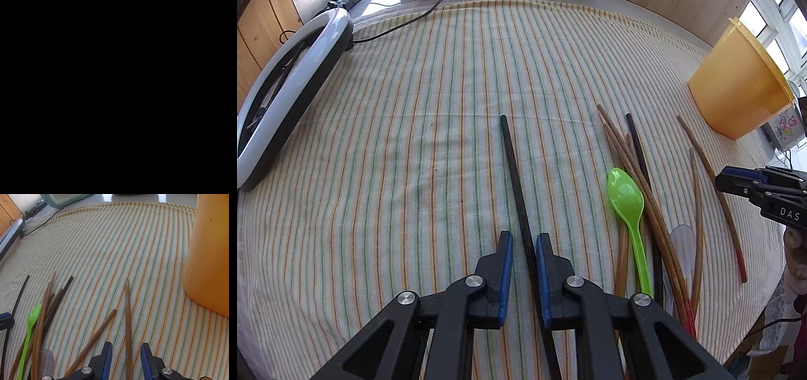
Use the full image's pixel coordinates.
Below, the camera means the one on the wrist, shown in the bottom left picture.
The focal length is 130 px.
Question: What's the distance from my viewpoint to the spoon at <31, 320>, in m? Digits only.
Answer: 0.159

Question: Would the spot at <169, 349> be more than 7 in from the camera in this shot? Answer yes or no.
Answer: No

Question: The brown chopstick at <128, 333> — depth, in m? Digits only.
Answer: 0.134

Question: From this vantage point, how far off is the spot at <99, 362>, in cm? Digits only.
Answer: 8.1

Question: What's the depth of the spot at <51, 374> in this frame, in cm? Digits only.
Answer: 12.8

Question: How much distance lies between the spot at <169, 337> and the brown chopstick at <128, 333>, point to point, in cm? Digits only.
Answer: 4.5

